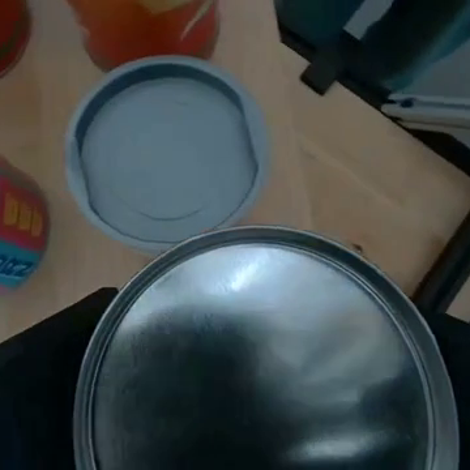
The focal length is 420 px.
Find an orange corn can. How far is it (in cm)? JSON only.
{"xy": [133, 30], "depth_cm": 17.1}
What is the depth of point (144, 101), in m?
0.145
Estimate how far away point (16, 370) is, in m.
0.064
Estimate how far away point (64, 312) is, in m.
0.088
